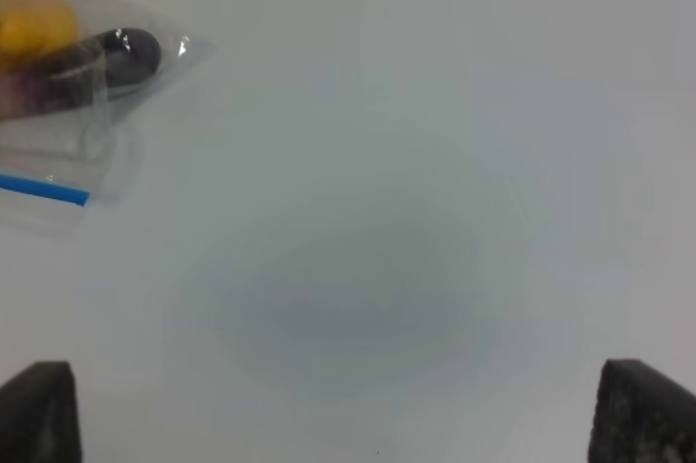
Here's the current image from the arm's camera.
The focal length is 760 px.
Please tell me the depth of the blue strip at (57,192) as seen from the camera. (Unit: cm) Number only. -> 43.9
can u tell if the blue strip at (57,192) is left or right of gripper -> left
